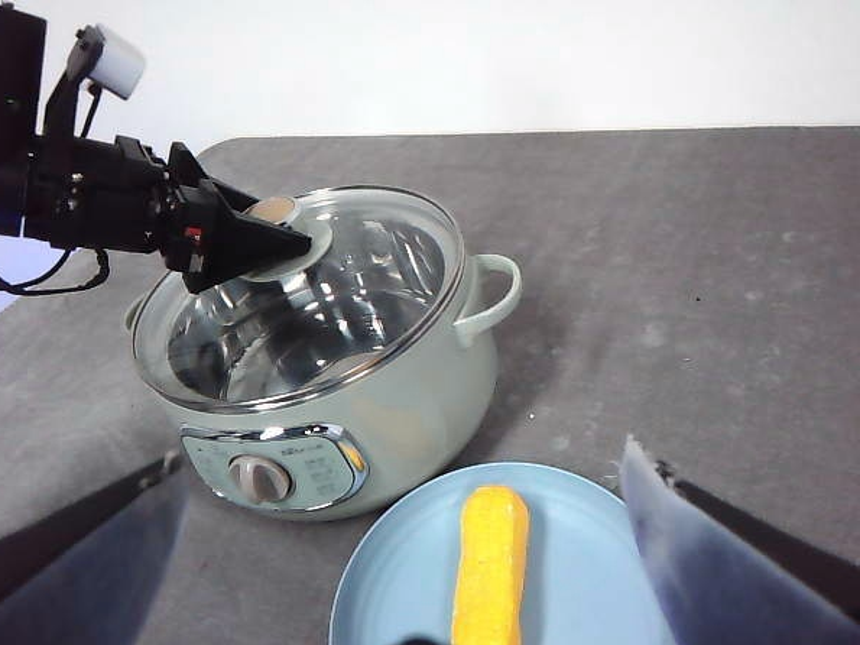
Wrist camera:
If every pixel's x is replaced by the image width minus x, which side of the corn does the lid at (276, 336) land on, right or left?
right
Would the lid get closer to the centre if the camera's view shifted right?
no
